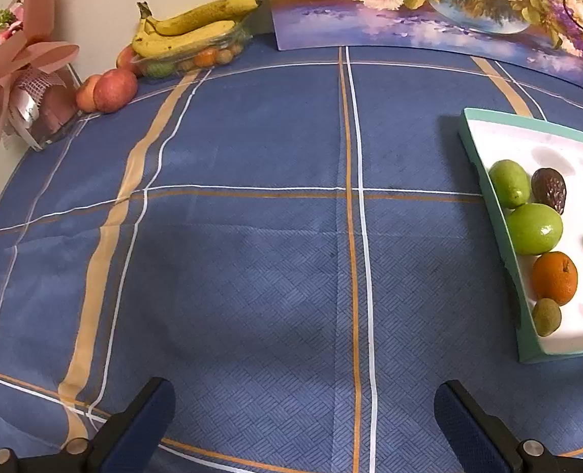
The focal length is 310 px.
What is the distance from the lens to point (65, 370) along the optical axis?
20.1 cm

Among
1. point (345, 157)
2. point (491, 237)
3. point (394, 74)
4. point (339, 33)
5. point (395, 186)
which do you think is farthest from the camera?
point (339, 33)

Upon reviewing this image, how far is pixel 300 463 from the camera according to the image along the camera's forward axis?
0.482 ft

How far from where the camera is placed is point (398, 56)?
36.8cm

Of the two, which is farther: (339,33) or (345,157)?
(339,33)

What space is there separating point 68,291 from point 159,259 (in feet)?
0.365

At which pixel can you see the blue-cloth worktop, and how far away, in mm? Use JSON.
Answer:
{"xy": [246, 261], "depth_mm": 228}

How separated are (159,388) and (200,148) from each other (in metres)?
0.267

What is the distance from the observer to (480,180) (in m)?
0.226

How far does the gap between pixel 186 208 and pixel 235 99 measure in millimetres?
167

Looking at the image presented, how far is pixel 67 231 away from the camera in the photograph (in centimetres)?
28.9

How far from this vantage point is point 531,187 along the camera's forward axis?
0.216 metres

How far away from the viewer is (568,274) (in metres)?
0.149

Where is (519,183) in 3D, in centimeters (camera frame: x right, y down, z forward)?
(16.8, -4.7, 18.6)

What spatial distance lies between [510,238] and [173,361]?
24.9 centimetres

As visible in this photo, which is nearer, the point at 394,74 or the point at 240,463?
the point at 240,463

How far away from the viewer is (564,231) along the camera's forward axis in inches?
7.73

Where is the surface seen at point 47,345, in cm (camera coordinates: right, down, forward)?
(-23.7, 9.2, 21.8)
